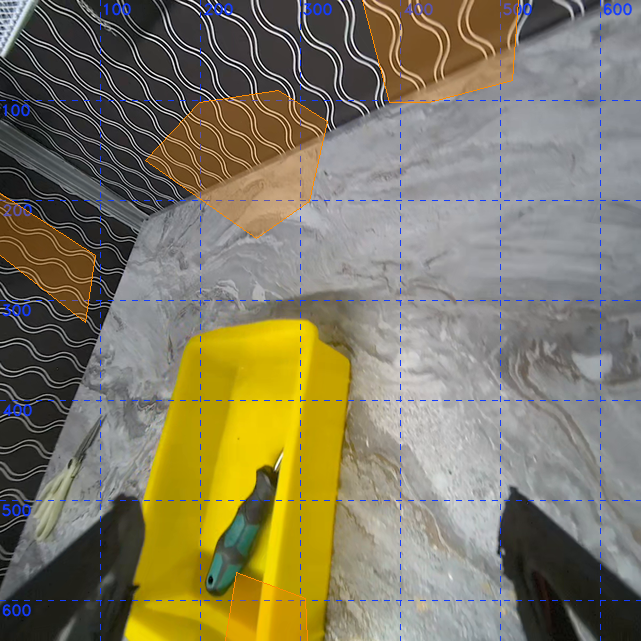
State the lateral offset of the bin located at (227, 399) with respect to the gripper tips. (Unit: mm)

Left 109 mm.

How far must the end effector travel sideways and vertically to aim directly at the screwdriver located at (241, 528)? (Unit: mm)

Left 71 mm, then down 210 mm.

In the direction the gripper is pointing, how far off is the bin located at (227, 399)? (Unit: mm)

About 269 mm.

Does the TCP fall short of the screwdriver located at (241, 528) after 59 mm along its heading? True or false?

True.

